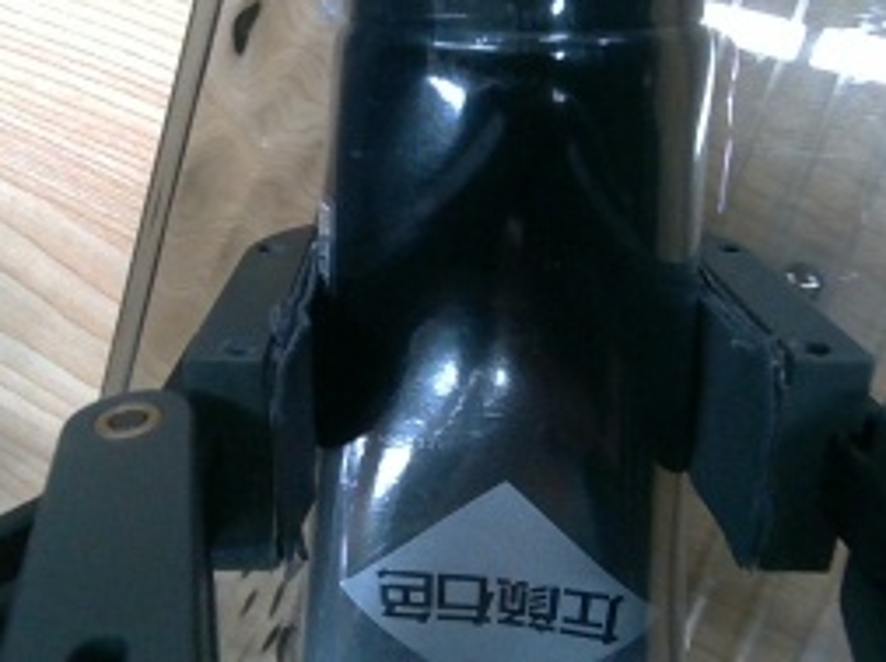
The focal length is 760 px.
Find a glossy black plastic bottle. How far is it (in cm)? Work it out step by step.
Location: (513, 225)
Edges: (322, 232), (689, 247)
Apparent size = √((689 - 322)² + (247 - 232)²) = 367 px
Real size ≈ 3.9 cm
Distance = focal length × real size / apparent size = 760 × 3.9 / 367 = 8.1 cm
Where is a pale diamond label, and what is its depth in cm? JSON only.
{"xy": [492, 590], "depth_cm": 7.8}
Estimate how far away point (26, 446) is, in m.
0.212
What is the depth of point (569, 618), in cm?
7.8
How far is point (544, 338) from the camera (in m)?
0.075
